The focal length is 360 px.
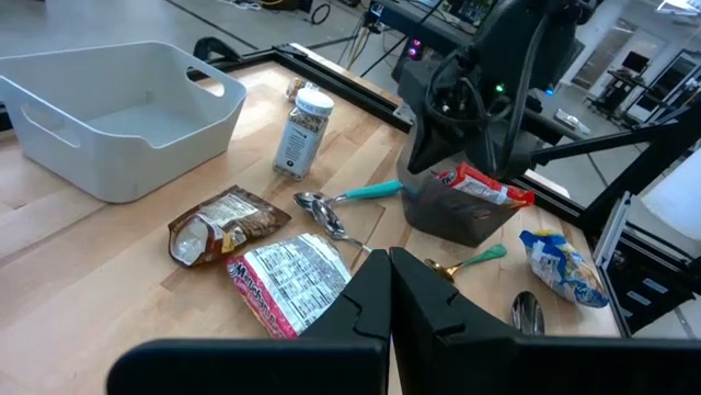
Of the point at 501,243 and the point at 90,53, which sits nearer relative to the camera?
the point at 90,53

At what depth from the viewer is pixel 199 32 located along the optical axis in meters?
2.97

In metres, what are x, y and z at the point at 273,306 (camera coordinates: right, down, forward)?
(-0.060, 0.078, 0.263)

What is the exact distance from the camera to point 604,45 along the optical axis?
4108mm

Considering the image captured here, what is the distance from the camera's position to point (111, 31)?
2.40 metres

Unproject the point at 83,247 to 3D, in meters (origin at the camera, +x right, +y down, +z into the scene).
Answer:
(-0.219, 0.038, 0.284)

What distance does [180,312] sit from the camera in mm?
275

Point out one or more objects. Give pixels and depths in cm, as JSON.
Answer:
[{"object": "smooth white plastic bin", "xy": [121, 115], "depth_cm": 42.1}, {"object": "counter", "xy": [99, 237], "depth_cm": 29.6}]

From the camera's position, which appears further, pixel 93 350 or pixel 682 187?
pixel 682 187

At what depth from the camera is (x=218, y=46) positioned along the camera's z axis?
2.016ft

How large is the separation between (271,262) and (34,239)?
7.24 inches

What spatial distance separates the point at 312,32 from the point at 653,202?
4.09 meters

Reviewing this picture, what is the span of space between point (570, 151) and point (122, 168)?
702mm

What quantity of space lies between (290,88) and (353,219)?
0.974 ft

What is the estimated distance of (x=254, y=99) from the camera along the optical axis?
585mm

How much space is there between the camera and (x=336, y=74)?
2.580ft

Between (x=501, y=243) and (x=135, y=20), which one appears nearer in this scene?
(x=501, y=243)

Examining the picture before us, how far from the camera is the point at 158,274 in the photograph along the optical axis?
0.29 meters
